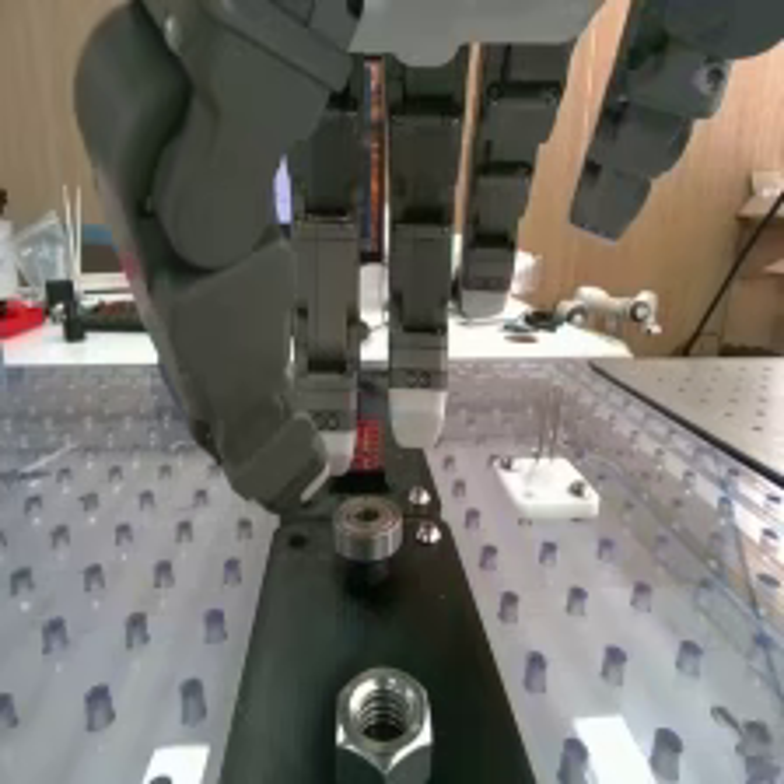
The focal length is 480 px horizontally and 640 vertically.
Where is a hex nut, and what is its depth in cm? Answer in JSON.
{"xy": [383, 715], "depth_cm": 9.8}
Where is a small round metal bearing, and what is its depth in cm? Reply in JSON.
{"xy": [369, 526], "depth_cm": 15.2}
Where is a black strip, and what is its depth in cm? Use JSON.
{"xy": [460, 656], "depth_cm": 12.9}
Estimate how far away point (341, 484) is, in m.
0.210
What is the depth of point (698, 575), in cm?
17.5
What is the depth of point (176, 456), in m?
0.253
